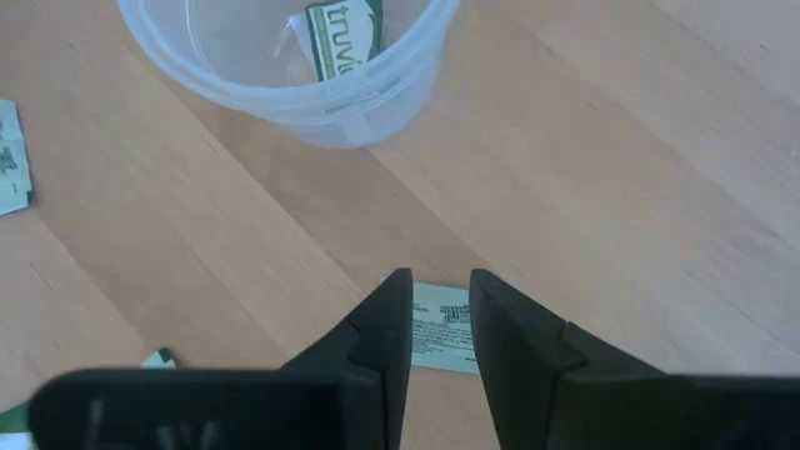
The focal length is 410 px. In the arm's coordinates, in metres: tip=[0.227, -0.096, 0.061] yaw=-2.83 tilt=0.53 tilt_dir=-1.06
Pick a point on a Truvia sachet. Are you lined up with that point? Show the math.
Truvia sachet: at (340, 30)
Where the gripper would land: (440, 291)
Gap right in the image ≈ -0.045 m
Gap up in the image ≈ 0.124 m
Image right, in the arm's axes = (cos(yaw), sin(yaw)) = (cos(-2.83), sin(-2.83)) = (-0.952, -0.307)
Image up, in the arm's axes = (-sin(yaw), cos(yaw)) = (0.307, -0.952)
Move = gap right × image right + gap up × image up = -0.045 × (-0.952, -0.307) + 0.124 × (0.307, -0.952) = (0.081, -0.104) m
Target = tip + move = (0.227, -0.096) + (0.081, -0.104) = (0.308, -0.200) m
Length of the move = √(0.081² + (-0.104)²) = 0.132 m
Lined up (within 0.02 m)? 0.132 ≥ 0.02, so no
